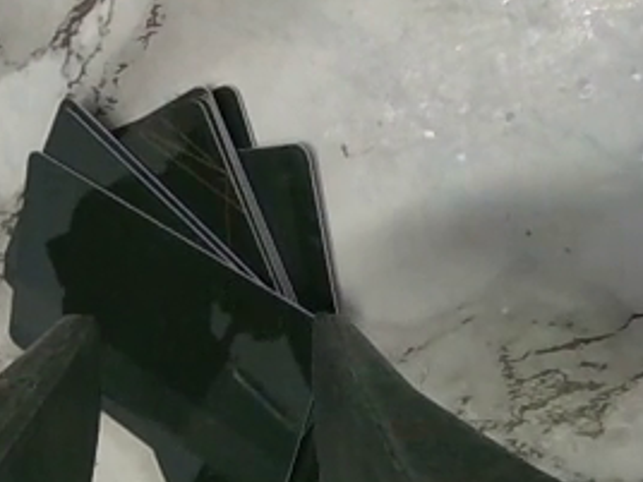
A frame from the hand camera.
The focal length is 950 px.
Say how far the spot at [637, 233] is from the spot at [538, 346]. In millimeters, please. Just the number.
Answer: 26
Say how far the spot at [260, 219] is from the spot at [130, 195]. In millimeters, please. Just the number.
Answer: 32
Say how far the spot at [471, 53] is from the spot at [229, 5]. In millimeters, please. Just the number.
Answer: 50
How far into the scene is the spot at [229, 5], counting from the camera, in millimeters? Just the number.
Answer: 178
